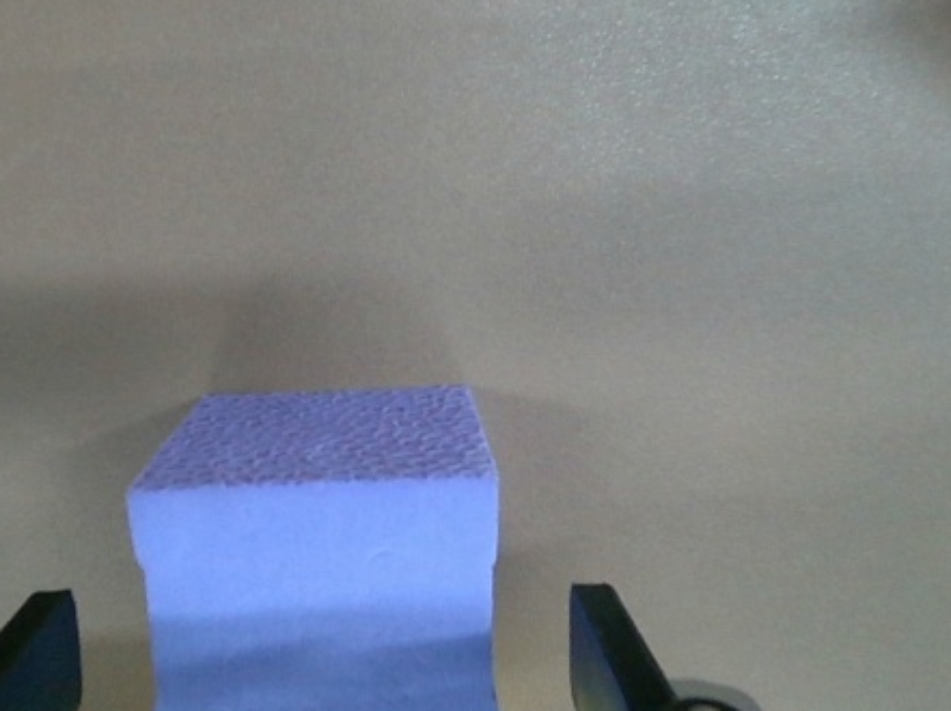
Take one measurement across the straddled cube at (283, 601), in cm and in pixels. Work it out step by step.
Actual size ≈ 5.5 cm
Edge pixels: (147, 605), (492, 597)
Apparent size = √((492 - 147)² + (605 - 597)²) = 345 px
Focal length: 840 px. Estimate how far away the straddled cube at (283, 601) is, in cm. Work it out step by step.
Distance = focal length · actual size / apparent size = 840 · 5.5 / 345 = 13.4 cm
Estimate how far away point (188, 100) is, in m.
0.18
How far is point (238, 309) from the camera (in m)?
0.19
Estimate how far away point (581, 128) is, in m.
0.18
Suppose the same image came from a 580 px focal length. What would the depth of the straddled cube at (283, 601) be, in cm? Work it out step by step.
Distance = focal length · actual size / apparent size = 580 · 5.5 / 345 = 9.2 cm
